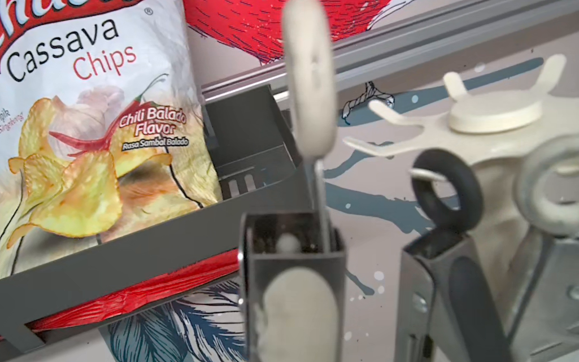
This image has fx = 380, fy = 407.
### Which would the camera see as farther away: point (99, 144) or point (225, 312)?
point (225, 312)

### Given point (417, 3) and point (480, 286), return the one farther from the camera.
point (417, 3)

### How far is point (249, 60) from me, looking through this camera?
approx. 38.0 cm

### What's farther from the viewpoint: point (331, 90) or point (39, 182)?
point (39, 182)

### Calculate the distance from point (417, 3) to point (99, 144).
approx. 31.6 cm

